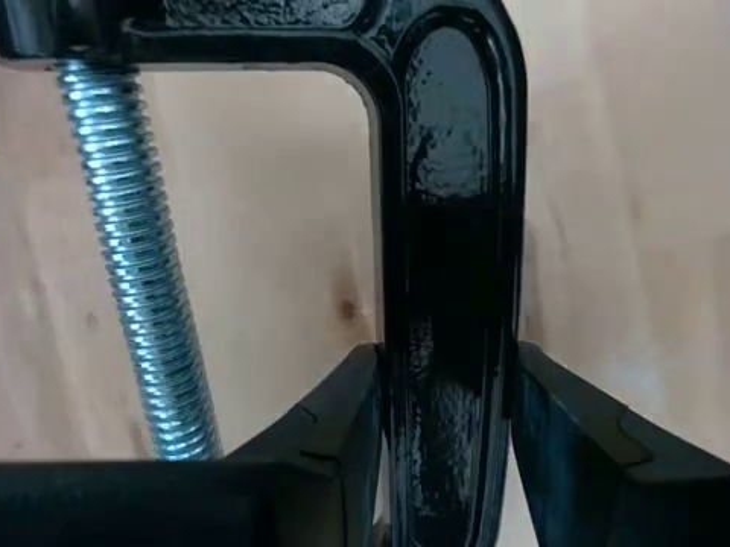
<question>Which is farther out, point (x=394, y=325) or point (x=555, y=34)? Tell me briefly.</question>
<answer>Point (x=555, y=34).</answer>
<question>Looking at this photo, would you say point (x=113, y=397) is nearer to the camera than point (x=461, y=37)?</question>
<answer>No</answer>
<question>How far does the camera sit from point (x=101, y=318) (centimeters)? No need to be exact. Answer in a sentence.</question>
<answer>Point (x=101, y=318) sits about 15 centimeters away.</answer>
<question>Find the real distance, not the image one, between point (x=555, y=34) and point (x=101, y=318). I need it in centimeters. No need to be exact. Tell me briefly.</question>
<answer>Just about 16 centimeters.</answer>
<question>Tell me the distance between point (x=394, y=325) and point (x=78, y=418). I need it in centimeters. No need to be exact. Tell me briefly.</question>
<answer>Just about 11 centimeters.</answer>
<question>What's the camera depth reading for point (x=78, y=418) (centimeters)? No need to be exact. Tell me briefly.</question>
<answer>Around 15 centimeters.</answer>
<question>At what distance from the camera does point (x=584, y=61) appear (centimeters)? No need to be exact. Answer in a sentence.</question>
<answer>That's 15 centimeters.</answer>
